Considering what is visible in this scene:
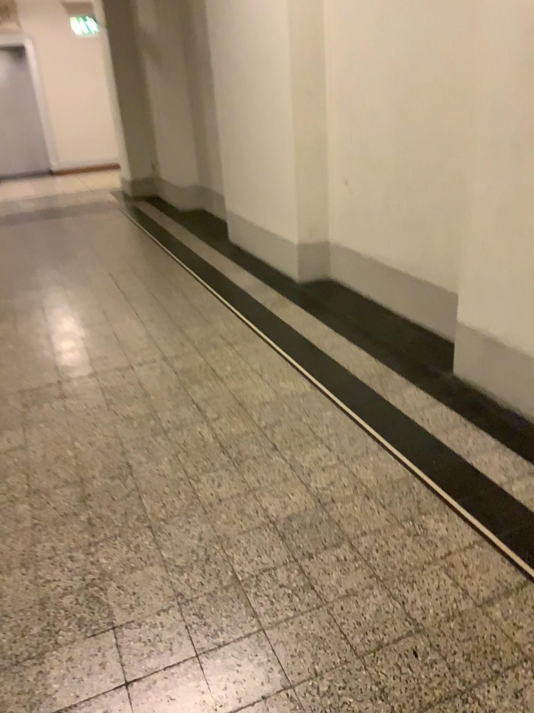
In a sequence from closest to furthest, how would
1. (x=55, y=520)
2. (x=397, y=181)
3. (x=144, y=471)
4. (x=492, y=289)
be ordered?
1. (x=55, y=520)
2. (x=144, y=471)
3. (x=492, y=289)
4. (x=397, y=181)

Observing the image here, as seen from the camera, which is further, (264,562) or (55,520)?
(55,520)

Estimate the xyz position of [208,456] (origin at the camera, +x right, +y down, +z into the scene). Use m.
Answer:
(-0.24, 0.45, 2.48)

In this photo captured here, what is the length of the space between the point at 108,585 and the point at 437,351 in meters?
2.09

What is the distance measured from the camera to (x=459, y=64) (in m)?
2.78

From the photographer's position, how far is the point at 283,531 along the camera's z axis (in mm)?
2047

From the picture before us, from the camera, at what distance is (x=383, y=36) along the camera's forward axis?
3324 millimetres

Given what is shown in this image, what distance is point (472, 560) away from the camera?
1.87 m

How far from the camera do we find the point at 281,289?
14.1 feet

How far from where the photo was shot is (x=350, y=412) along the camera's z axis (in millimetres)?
2711

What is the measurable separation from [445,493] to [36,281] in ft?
12.8

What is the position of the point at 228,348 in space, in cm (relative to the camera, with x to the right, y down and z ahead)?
(-22, 0, 346)

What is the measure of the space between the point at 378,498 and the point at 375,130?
2.38 m

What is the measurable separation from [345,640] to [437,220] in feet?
7.63

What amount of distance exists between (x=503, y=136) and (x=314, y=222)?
2.20 metres

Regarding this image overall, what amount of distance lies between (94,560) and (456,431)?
151 cm

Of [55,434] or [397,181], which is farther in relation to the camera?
[397,181]

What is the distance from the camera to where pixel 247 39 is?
4.41 m

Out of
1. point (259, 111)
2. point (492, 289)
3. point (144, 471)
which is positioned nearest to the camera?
point (144, 471)

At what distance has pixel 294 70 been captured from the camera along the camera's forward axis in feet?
13.3

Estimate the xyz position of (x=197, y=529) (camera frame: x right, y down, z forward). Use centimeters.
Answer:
(-24, 64, 210)

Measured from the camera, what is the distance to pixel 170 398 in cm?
296

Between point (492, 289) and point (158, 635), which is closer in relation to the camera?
point (158, 635)
